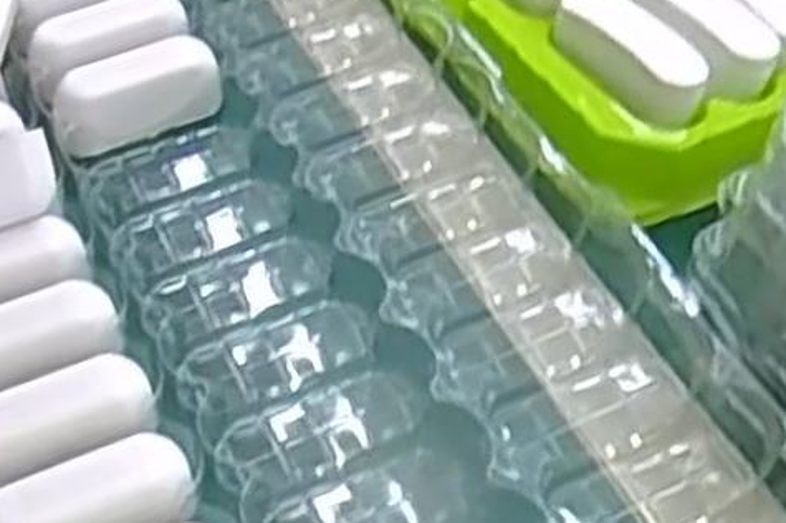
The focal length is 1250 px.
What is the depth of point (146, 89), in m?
0.45
